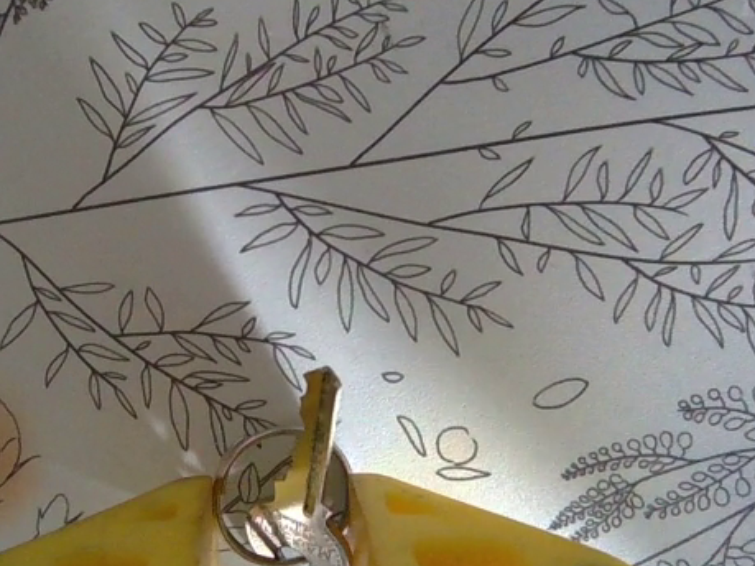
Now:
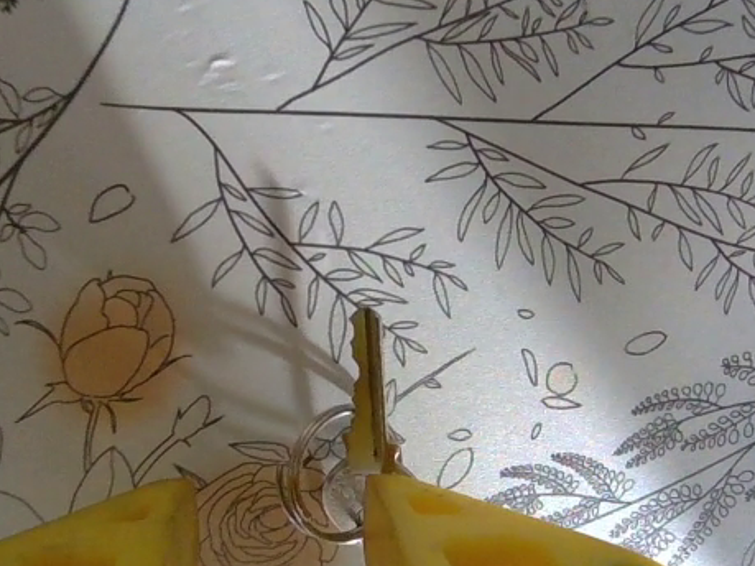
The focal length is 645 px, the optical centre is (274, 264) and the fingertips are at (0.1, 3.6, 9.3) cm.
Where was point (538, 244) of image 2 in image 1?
[390, 298]
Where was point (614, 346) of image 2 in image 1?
[518, 401]
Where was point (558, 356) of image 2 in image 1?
[445, 419]
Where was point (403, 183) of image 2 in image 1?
[217, 257]
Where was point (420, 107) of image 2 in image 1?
[218, 177]
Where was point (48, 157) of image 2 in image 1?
out of view
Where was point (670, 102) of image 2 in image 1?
[522, 111]
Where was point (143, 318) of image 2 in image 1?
out of view
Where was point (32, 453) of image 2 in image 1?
out of view
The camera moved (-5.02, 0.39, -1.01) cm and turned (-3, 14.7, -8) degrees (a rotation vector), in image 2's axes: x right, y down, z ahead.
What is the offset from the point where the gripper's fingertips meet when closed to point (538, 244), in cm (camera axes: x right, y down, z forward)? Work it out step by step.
In image 1: (390, 298)
Lens distortion: small
With the camera's turn undone = (390, 298) rotated by (3, -14.7, 8) degrees = (220, 268)
Disparity in x = 220 - 538 = -318 px
Pixels from centre = 220 - 274 = -54 px
Depth = (focal length × move right - pixels from centre × move ahead) / disparity = (645 × (-5.02) - (-54) × (-1.01)) / (-318) = (-3237.9 - 54.54) / (-318) = -3292.44 / (-318) = 10.4 cm
Right of the camera = (x - centre x) × depth / focal length = (538 - 274) × 10.4 / 645 = 4.3 cm
Down from the camera = (y - centre y) × depth / focal length = (244 - 264) × 10.4 / 645 = -0.3 cm
Offset = (right, down, depth) - fingertips = (4.3, -0.3, 10.4) - (0.1, 3.6, 9.3) = (4.2, -3.9, 1.1) cm
Would closing now pinch that exact spot? no
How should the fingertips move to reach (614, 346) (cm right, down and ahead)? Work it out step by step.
In image 1: (518, 401)
Lens distortion: small
With the camera's turn undone = (518, 401) rotated by (3, -14.7, 8) degrees = (324, 379)
Disparity in x = 324 - 614 = -290 px
Pixels from centre = 324 - 274 = 50 px
Depth = (focal length × move right - pixels from centre × move ahead) / disparity = (645 × (-5.02) - 50 × (-1.01)) / (-290) = (-3237.9 - (-50.5)) / (-290) = -3187.4 / (-290) = 11.0 cm
Right of the camera = (x - centre x) × depth / focal length = (614 - 274) × 11.0 / 645 = 5.8 cm
Down from the camera = (y - centre y) × depth / focal length = (346 - 264) × 11.0 / 645 = 1.4 cm
Offset = (right, down, depth) - fingertips = (5.8, 1.4, 11.0) - (0.1, 3.6, 9.3) = (5.7, -2.2, 1.7) cm
Would closing now pinch that exact spot? no
